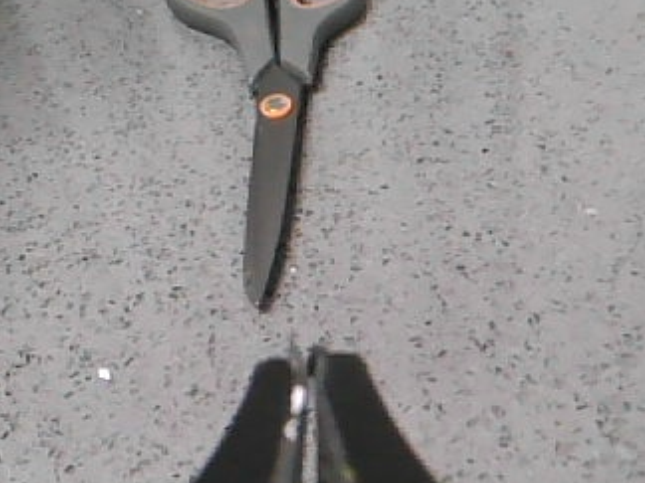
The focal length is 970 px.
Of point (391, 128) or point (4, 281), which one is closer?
point (4, 281)

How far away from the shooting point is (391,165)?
0.309 meters

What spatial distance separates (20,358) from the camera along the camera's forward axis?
27.2 centimetres

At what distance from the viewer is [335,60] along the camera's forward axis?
35.1 centimetres

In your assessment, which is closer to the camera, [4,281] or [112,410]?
[112,410]

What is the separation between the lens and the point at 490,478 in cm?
23.3

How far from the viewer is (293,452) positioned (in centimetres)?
9.1

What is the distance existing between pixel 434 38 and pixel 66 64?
0.140m

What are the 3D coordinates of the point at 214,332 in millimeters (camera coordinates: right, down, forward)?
(-30, 25, 270)

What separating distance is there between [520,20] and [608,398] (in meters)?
0.164

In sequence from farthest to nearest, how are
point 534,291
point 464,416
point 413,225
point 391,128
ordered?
point 391,128 > point 413,225 > point 534,291 > point 464,416

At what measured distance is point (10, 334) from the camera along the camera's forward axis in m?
0.278

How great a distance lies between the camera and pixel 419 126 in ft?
1.052

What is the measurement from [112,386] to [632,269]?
0.144m

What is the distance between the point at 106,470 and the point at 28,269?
78 mm

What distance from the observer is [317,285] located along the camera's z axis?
0.278 meters

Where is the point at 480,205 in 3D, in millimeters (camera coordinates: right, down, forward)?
(47, -11, 292)

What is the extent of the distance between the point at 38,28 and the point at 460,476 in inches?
10.01

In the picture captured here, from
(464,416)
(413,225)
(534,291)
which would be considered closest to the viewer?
(464,416)

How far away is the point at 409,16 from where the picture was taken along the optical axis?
365mm

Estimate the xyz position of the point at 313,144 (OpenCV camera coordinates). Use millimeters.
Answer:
(-3, -32, 321)

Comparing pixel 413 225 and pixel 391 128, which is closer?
pixel 413 225

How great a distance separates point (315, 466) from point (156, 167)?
235 mm
